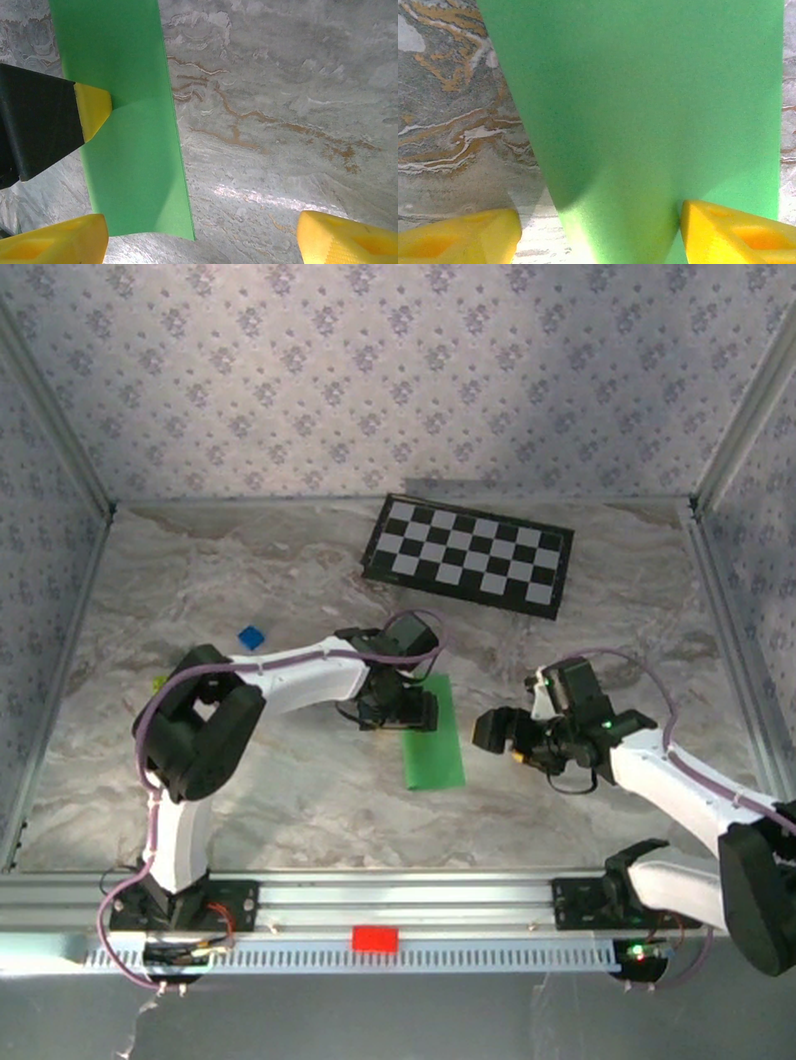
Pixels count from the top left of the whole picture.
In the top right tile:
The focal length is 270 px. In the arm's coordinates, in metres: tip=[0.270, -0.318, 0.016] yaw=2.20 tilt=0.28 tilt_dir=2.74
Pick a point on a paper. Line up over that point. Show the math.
Paper: pixel (641, 88)
Spot straight below the gripper: (593, 215)
Error right in the image ≈ 0.015 m
Error up in the image ≈ 0.045 m
Image right, in the arm's axes = (cos(yaw), sin(yaw)) = (cos(2.20), sin(2.20)) = (-0.589, 0.808)
Image up, in the arm's axes = (-sin(yaw), cos(yaw)) = (-0.808, -0.589)
Move = error right × image right + error up × image up = 0.015 × (-0.589, 0.808) + 0.045 × (-0.808, -0.589) = (-0.045, -0.014) m
Target = tip + move = (0.270, -0.318) + (-0.045, -0.014) = (0.225, -0.332) m
Distance to move = √((-0.045)² + (-0.014)²) = 0.047 m
Lined up already (within 0.02 m)? 0.047 ≥ 0.02, so no
